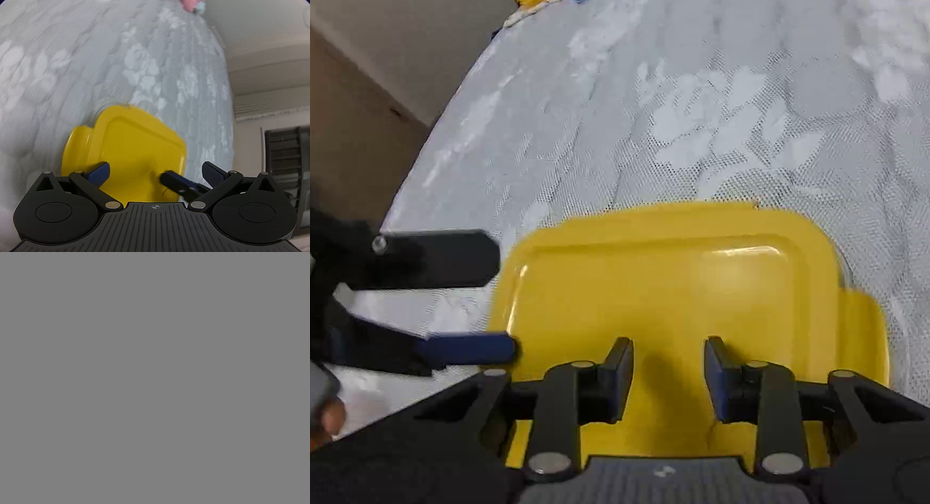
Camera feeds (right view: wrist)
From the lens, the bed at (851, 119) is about 243 millimeters away.
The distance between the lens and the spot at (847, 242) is 210 millimeters.
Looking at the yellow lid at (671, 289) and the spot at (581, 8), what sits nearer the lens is the yellow lid at (671, 289).
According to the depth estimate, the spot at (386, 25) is 1589 millimeters from the camera.
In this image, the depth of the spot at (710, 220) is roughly 177 millimeters.
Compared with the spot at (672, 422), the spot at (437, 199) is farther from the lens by 376 millimeters.
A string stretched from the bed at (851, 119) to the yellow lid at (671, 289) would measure 198 millimeters.
